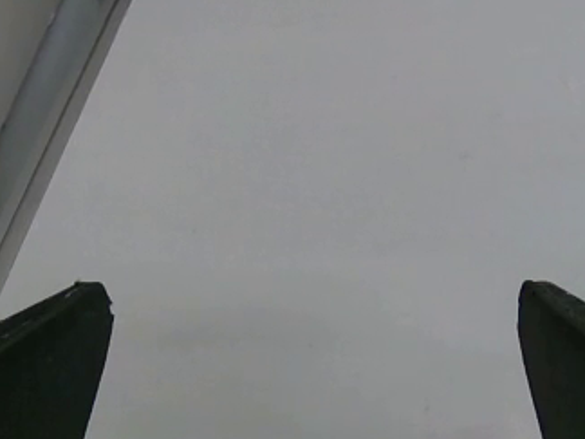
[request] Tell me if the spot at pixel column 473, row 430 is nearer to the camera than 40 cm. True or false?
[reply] true
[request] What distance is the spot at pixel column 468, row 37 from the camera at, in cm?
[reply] It's about 44.1 cm away.
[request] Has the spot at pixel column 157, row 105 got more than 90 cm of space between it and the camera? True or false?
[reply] false
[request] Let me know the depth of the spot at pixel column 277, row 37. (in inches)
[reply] Roughly 18.7 in.
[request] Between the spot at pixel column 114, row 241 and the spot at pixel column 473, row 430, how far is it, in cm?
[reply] 21.8 cm
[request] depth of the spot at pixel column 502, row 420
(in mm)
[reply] 300 mm.
